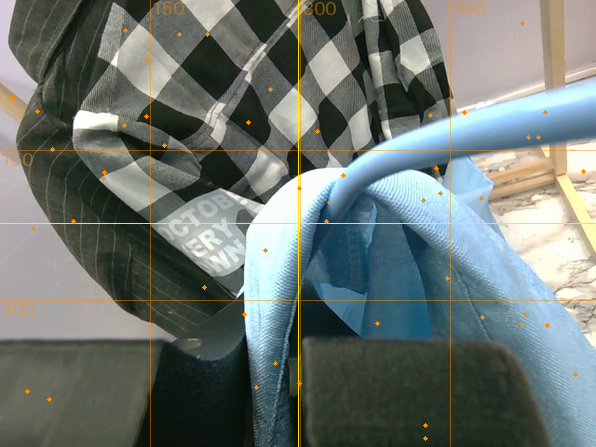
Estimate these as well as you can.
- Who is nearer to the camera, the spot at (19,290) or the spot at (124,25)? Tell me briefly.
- It's the spot at (124,25).
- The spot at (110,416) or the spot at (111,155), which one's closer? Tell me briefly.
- the spot at (110,416)
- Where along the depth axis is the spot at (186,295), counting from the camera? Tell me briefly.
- Around 319 millimetres.
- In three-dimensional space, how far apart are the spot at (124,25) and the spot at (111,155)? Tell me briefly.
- Looks like 96 millimetres.
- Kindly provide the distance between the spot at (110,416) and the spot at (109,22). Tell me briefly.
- They're about 309 millimetres apart.
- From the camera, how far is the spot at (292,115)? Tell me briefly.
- 359 millimetres.
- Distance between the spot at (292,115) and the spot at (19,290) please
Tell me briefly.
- It comes to 472 millimetres.
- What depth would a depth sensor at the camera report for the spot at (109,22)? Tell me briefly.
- I'd estimate 261 millimetres.
